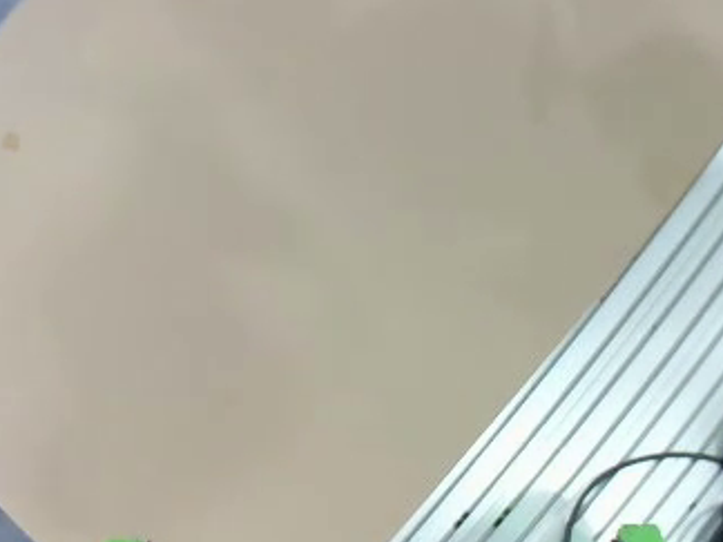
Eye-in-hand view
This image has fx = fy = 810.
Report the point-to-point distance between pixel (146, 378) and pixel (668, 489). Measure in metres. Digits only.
0.522
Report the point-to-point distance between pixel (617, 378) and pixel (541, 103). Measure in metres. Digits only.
0.289
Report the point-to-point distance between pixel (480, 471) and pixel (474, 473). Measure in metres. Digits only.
0.007
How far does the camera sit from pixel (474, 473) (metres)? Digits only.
0.779
